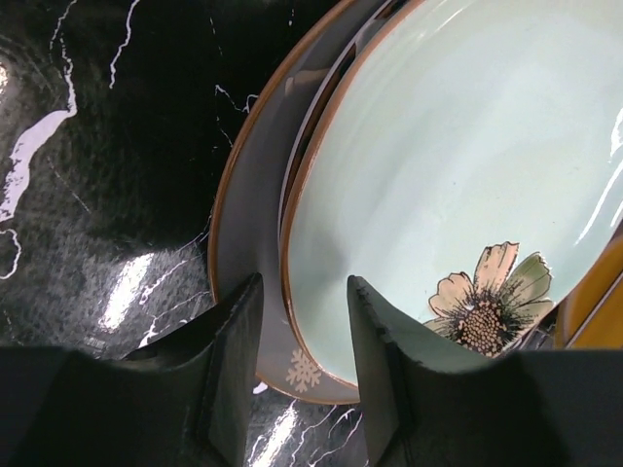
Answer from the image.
Please determine how far apart the spot at pixel [250, 198] and the snowflake @ [304, 371] are. Round it.
Measured point to point, the spot at pixel [250, 198] and the snowflake @ [304, 371] are 10 centimetres apart.
Please determine how far apart the spot at pixel [581, 66] and the flower @ [480, 316] are. Round it.
Measured point to point, the spot at pixel [581, 66] and the flower @ [480, 316] are 13 centimetres apart.
Please determine how far apart the spot at pixel [193, 206] and the spot at pixel [72, 216] are. Round it.
Measured point to point, the spot at pixel [193, 206] and the spot at pixel [72, 216] are 4 centimetres apart.
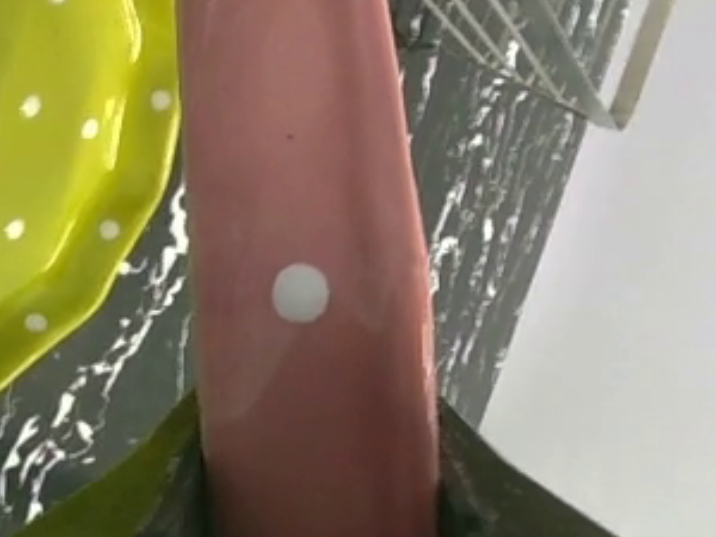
Please determine how far apart the spot at pixel [110, 394] and the spot at pixel [165, 89] are. Round it.
Measured point to point, the spot at pixel [110, 394] and the spot at pixel [165, 89] are 14 centimetres apart.
Please determine how far apart the spot at pixel [693, 25] and the spot at pixel [289, 449] are. Round it.
Measured point to point, the spot at pixel [693, 25] and the spot at pixel [289, 449] are 89 centimetres apart.
Please determine how far apart the spot at pixel [22, 502] and the spot at pixel [373, 488] are. Round it.
Measured point to point, the spot at pixel [22, 502] and the spot at pixel [373, 488] are 30 centimetres apart.
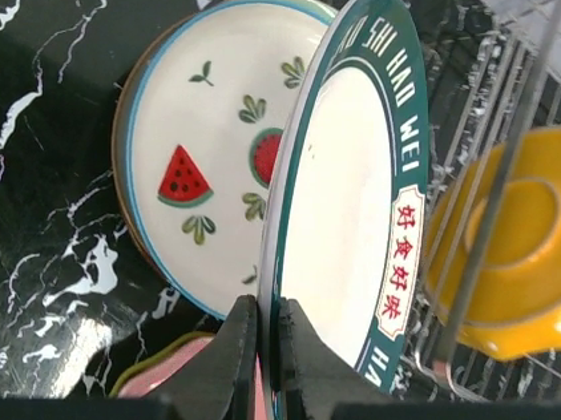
Please determine how far apart the orange plate @ [544, 242] and the spot at pixel [19, 193] are. Round it.
Measured point to point, the orange plate @ [544, 242] and the spot at pixel [19, 193] are 35 centimetres apart.
Please determine how far apart the spot at pixel [92, 5] and the spot at pixel [483, 324] are. Round it.
Measured point to point, the spot at pixel [92, 5] and the spot at pixel [483, 324] are 35 centimetres apart.
Please determine how far apart the spot at pixel [295, 81] and the spot at pixel [442, 263] are. Round it.
Measured point to point, the spot at pixel [295, 81] and the spot at pixel [442, 263] are 19 centimetres apart.
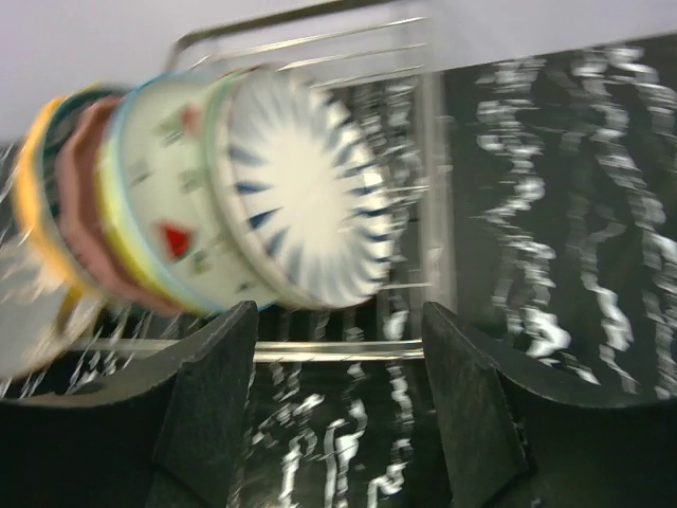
Please determine how far apart the rack @ [317, 347] and the spot at pixel [426, 427] are. Round it.
Measured point to point, the rack @ [317, 347] and the spot at pixel [426, 427] are 12 centimetres apart.
Please determine how far apart the spot at pixel [572, 118] and the spot at pixel [410, 331] are. Round it.
Measured point to point, the spot at pixel [572, 118] and the spot at pixel [410, 331] are 30 centimetres apart.
Please determine how far apart the spot at pixel [542, 87] and the spot at pixel [622, 382] are. Round it.
Measured point to point, the spot at pixel [542, 87] and the spot at pixel [622, 382] are 34 centimetres apart.
